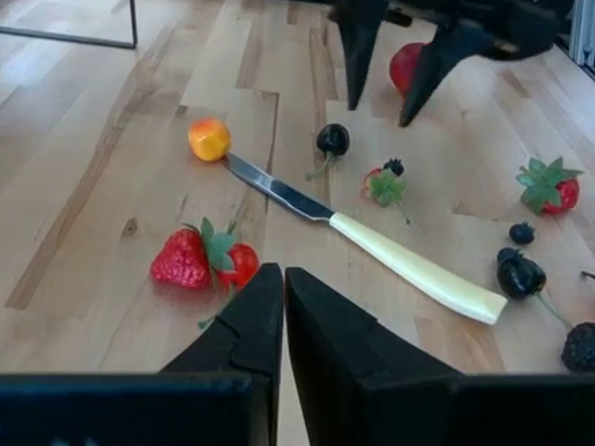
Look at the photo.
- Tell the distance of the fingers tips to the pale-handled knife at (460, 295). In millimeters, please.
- 175 millimeters
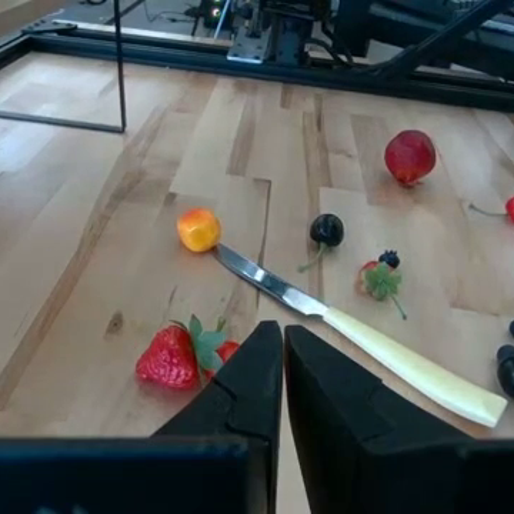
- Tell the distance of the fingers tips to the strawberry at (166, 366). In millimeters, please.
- 138 millimeters
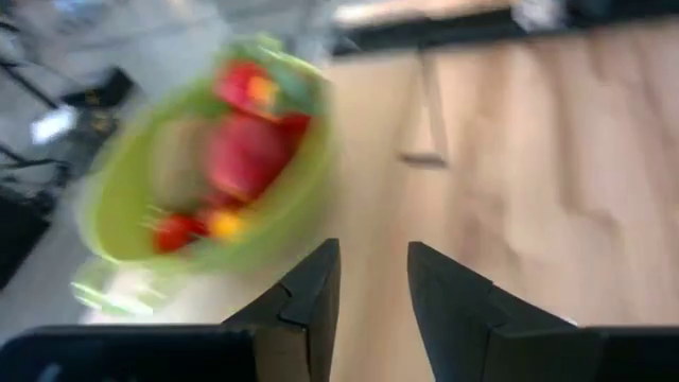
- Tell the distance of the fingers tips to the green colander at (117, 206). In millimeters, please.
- 174 millimeters
